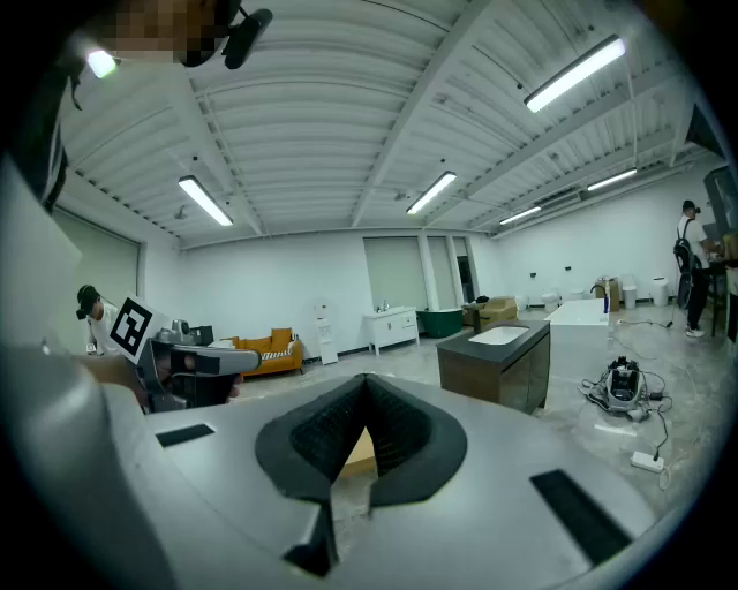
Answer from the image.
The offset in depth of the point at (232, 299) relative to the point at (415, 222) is -116 cm.
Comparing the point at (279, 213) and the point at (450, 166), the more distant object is the point at (279, 213).
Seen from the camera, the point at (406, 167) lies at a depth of 220 cm.
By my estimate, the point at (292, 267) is 339 cm from the camera.
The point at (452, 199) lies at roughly 321 cm from the camera.
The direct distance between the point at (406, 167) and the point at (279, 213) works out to 232 cm.
